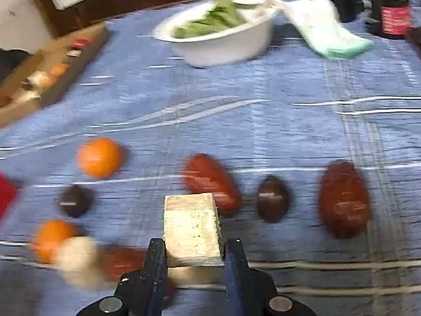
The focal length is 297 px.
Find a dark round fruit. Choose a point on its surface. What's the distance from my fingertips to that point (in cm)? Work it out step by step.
Where the fingertips would meet: at (197, 251), depth ≈ 12.9 cm
Dark round fruit: at (273, 198), depth ≈ 16.0 cm
Ahead = object depth − fingertip depth = 16.0 − 12.9 = 3.1 cm
Right of the fingertips ≈ 4.2 cm
Down from the fingertips ≈ -2.0 cm
Distance = √(ahead² + right² + down²) = √(3.1² + 4.2² + (-2.0)²) = 5.6 cm
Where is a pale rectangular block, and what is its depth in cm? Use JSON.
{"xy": [192, 228], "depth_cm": 11.3}
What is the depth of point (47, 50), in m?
0.632
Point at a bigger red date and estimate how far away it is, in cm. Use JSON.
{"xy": [343, 199], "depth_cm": 13.7}
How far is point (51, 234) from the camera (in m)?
0.185
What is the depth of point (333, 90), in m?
0.238
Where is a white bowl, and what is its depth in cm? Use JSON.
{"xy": [220, 38], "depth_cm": 27.8}
